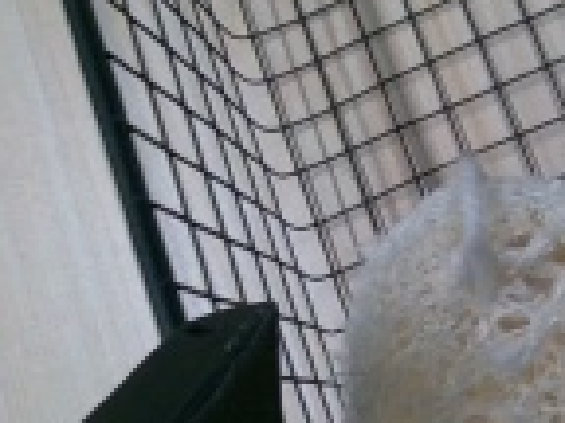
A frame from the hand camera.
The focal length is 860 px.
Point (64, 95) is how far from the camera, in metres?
Close to 0.24 m.
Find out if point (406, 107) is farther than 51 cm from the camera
No
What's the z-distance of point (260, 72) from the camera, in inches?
Its depth is about 9 in.
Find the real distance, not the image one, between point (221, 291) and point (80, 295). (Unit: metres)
About 0.04 m, straight-line.
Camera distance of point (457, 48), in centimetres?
21 cm from the camera.
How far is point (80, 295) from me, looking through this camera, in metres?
Looks like 0.23 m.
